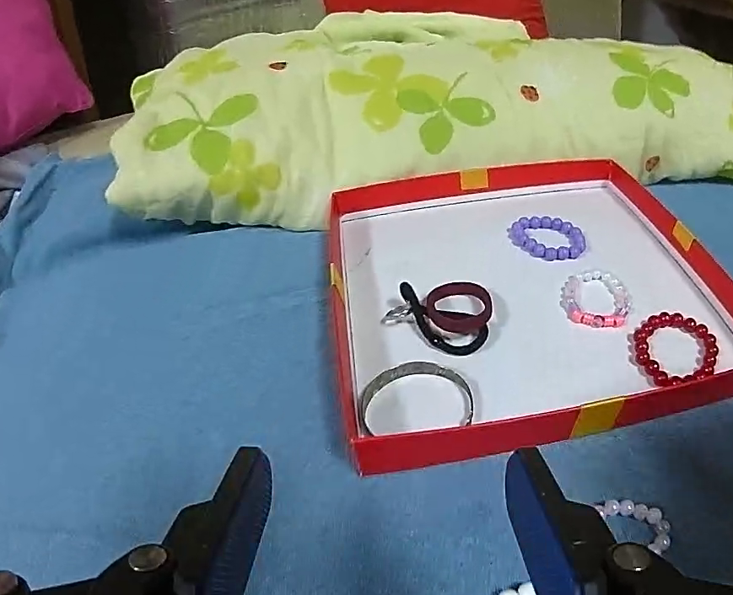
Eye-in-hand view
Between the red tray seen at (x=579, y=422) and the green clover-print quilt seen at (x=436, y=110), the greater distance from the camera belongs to the green clover-print quilt.
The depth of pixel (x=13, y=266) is four hundred eighty-five millimetres.
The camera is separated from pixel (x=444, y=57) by four hundred eighty millimetres.
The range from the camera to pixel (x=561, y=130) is four hundred forty-eight millimetres.
